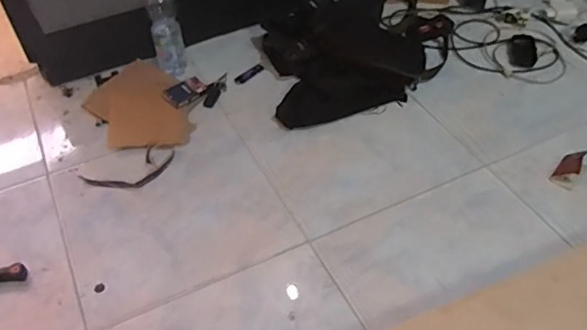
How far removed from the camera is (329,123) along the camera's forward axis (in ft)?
3.638

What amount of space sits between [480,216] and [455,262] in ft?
0.404

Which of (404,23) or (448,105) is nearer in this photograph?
(448,105)

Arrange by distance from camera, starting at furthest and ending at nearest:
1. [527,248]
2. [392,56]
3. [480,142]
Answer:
[392,56] > [480,142] > [527,248]

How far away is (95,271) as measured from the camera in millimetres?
860

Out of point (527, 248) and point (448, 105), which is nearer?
point (527, 248)

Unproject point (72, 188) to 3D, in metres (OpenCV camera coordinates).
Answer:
(-0.446, 0.049, 1.004)

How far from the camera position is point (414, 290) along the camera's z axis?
815 millimetres

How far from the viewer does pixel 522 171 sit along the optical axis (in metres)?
1.001

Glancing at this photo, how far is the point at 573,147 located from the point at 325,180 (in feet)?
1.691

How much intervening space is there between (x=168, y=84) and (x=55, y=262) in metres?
0.488

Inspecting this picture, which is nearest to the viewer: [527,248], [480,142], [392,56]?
[527,248]

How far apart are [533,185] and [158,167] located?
737 millimetres

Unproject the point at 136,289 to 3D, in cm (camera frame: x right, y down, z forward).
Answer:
(-26.5, 21.1, 83.7)

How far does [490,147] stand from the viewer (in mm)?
1041

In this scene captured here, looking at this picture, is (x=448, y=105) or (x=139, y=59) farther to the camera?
(x=139, y=59)

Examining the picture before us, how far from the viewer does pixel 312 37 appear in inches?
47.41

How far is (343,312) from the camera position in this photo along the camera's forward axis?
79.7cm

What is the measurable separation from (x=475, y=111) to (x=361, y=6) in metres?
0.430

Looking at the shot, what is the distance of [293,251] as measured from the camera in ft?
2.881

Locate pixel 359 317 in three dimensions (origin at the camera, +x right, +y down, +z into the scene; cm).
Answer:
(10.3, 24.2, 78.9)

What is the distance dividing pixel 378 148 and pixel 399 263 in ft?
0.909

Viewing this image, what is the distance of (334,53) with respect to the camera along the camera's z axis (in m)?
1.190
